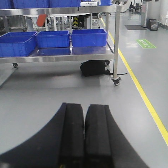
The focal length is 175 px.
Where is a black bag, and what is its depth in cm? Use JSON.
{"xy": [93, 67], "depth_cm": 223.2}
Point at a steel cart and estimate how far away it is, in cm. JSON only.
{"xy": [52, 58], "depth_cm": 186.9}
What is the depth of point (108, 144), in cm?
8.0
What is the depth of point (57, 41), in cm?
217.5
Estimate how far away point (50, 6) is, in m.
1.772
